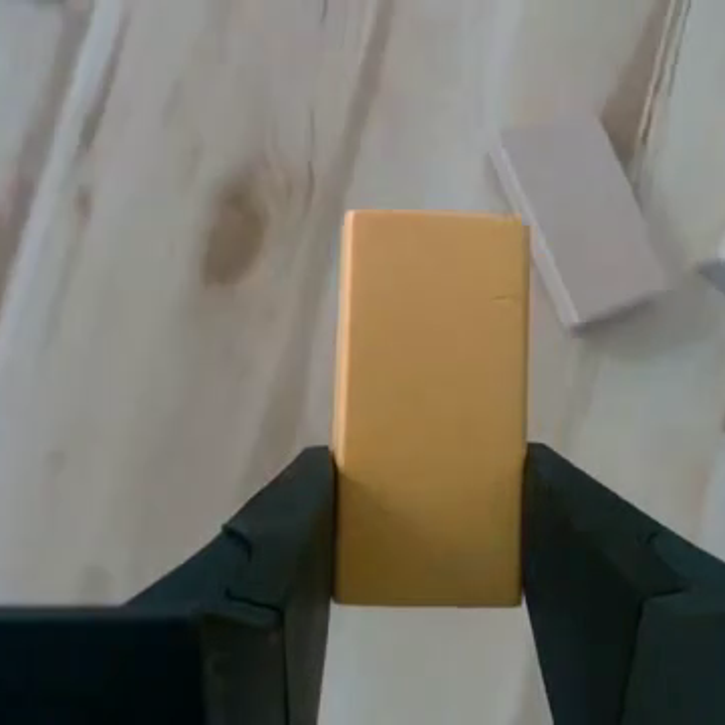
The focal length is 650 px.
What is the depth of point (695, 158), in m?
0.20
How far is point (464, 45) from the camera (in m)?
0.20
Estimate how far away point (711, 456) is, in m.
0.19
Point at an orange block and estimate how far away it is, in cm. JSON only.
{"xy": [429, 385], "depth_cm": 10.2}
